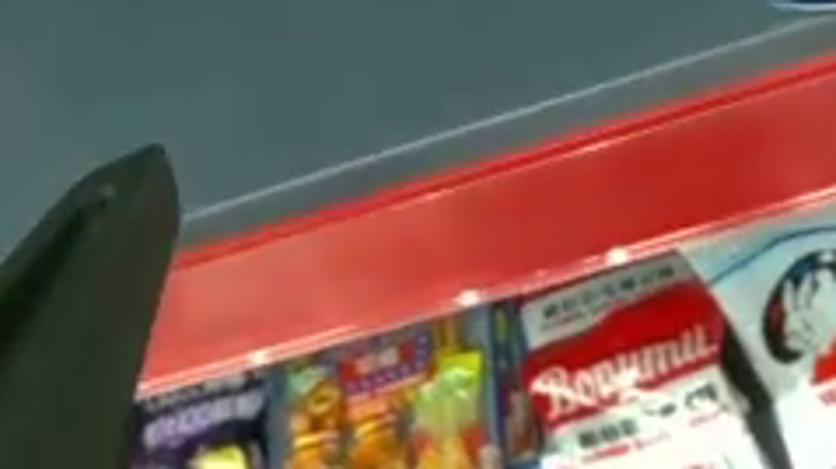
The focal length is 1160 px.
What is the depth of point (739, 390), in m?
0.663
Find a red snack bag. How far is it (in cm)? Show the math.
Pixel: (638, 411)
Edges: (559, 465), (739, 407)
Size in pixels = sqrt((739 - 559)^2 + (465 - 407)^2) = 189 px
Actual size ≈ 10.7 cm
Depth = focal length * actual size / size in pixels = 1160 * 10.7 / 189 = 65.7 cm
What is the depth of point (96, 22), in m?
0.386
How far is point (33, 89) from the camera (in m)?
0.377
